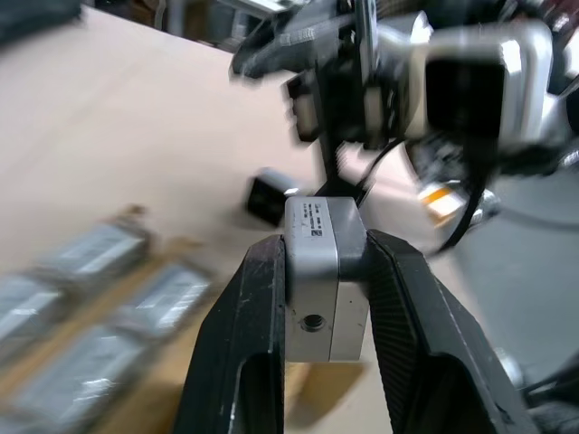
1. The spot at (332,287) closer than the spot at (508,152)? (Y/N)
Y
2. Measure the straight-line distance from the spot at (332,287) to the spot at (299,86).
Looks like 10.7cm.
3. I'm wondering how far the spot at (416,64) is from the spot at (323,257).
Around 11.3cm.
4. Tell me: the spot at (323,257) or the spot at (416,64), which is nearer the camera?
It's the spot at (323,257).
5. Is the spot at (299,86) less than 7.8cm from the camera? (Y/N)
N
